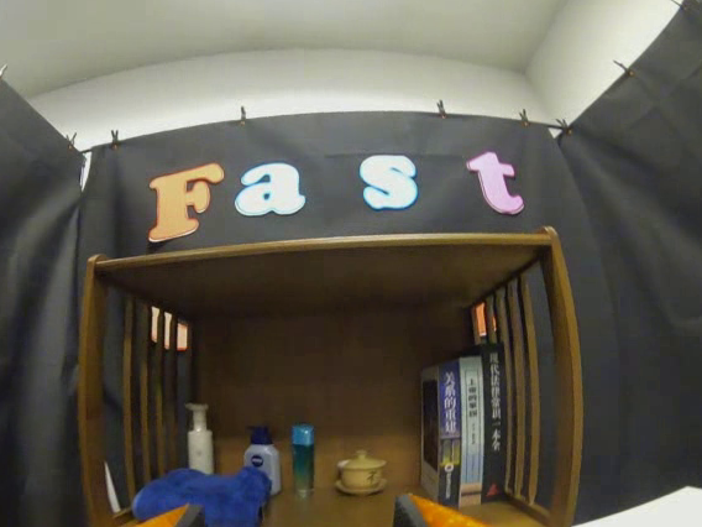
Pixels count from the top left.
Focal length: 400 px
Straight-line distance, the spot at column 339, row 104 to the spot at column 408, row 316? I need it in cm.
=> roughly 152.7 centimeters
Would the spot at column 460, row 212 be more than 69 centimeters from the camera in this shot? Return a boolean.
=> true
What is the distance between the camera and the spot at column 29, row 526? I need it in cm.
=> I'd estimate 57.4 centimeters.
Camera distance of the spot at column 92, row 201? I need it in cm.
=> The depth is 143.3 centimeters.
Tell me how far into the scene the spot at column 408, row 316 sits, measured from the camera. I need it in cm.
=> It's roughly 80.0 centimeters from the lens.
